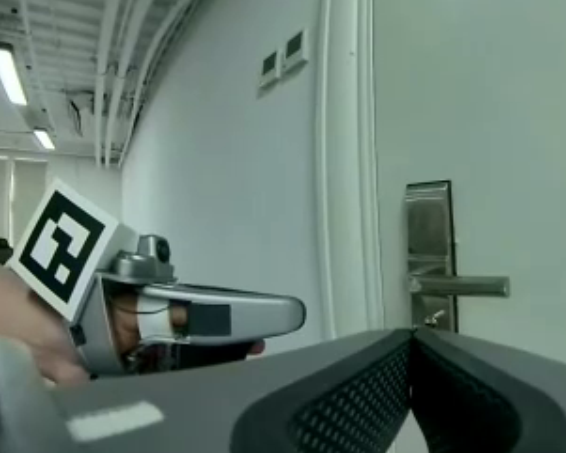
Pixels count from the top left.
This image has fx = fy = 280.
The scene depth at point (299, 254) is 594 mm.
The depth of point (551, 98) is 189 mm.
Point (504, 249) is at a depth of 256 mm.
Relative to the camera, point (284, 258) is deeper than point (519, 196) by 408 mm.
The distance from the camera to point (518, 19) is 205 mm.
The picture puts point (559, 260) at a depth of 201 mm.
